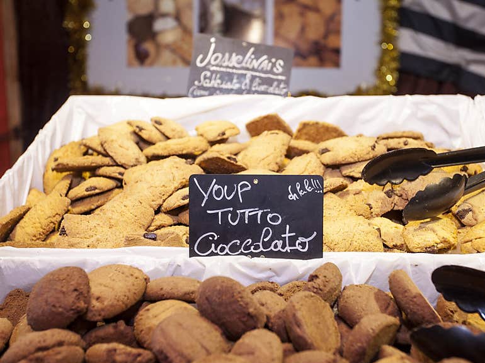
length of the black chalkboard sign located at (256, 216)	10 centimetres
